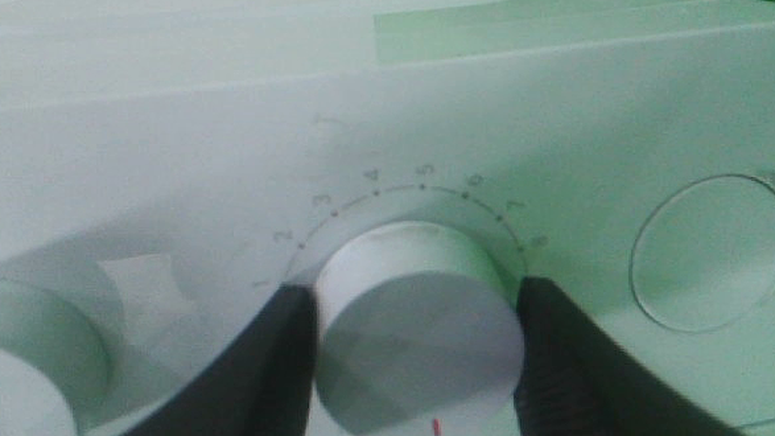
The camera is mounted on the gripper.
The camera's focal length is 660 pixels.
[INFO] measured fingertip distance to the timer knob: 1.3 cm.
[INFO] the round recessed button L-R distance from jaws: Right: 6.2 cm.
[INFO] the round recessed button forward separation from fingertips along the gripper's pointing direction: 1.4 cm.
